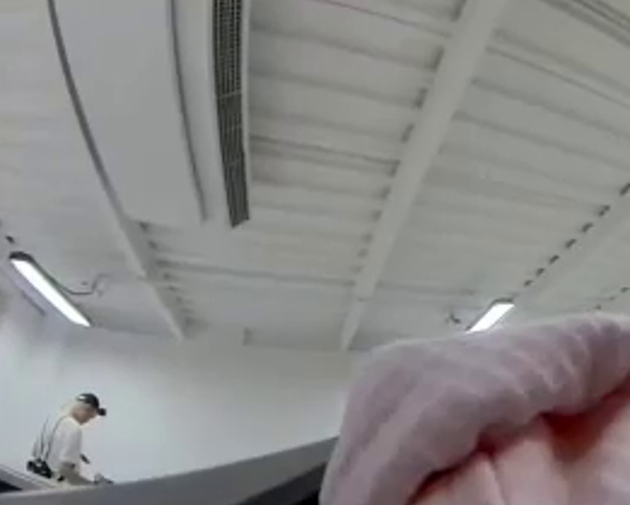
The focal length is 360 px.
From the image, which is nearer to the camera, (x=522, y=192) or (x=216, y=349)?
(x=522, y=192)

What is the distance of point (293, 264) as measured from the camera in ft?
10.522

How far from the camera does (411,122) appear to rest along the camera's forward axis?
1.863m

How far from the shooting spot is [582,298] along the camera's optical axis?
356.1 cm

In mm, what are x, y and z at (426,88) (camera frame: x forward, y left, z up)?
(1673, -518, 840)

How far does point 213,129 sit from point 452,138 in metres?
1.258

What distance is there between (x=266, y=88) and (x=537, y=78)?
1.389 metres

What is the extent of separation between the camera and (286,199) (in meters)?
2.513

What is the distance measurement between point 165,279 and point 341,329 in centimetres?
196.3

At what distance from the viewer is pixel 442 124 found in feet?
5.284

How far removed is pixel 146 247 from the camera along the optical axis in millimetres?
3050

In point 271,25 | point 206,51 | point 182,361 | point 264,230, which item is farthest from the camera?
point 182,361

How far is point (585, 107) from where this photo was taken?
1539mm

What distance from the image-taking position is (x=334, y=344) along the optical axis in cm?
446.1

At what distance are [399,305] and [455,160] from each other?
6.641ft

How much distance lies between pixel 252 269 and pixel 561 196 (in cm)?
262.1

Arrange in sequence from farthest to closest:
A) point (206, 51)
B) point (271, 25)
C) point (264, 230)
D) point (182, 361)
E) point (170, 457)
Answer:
point (182, 361) → point (170, 457) → point (264, 230) → point (271, 25) → point (206, 51)

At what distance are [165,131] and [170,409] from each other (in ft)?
10.583

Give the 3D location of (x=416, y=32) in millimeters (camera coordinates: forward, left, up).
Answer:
(1437, -395, 999)

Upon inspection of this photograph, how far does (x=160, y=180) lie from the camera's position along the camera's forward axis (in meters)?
1.959

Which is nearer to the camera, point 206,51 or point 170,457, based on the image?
point 206,51

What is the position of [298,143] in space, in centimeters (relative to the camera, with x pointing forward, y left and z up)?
(209.2, 11.4, 61.5)

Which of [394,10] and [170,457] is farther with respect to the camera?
[170,457]
